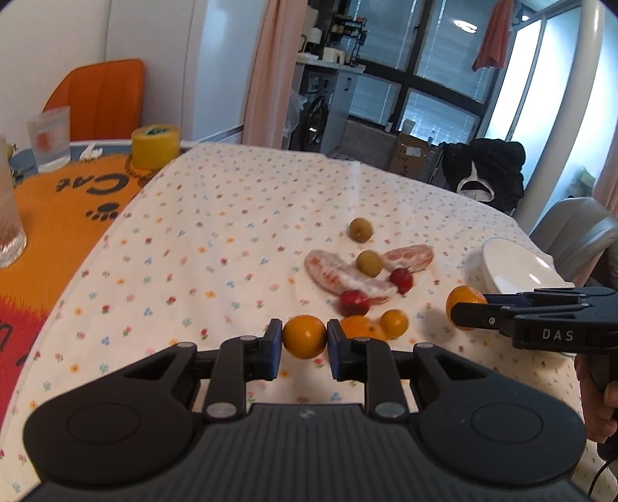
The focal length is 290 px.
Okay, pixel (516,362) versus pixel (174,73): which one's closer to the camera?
pixel (516,362)
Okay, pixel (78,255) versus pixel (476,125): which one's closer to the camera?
pixel (78,255)
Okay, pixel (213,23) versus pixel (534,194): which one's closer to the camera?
pixel (213,23)
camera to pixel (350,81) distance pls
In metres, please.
2.111
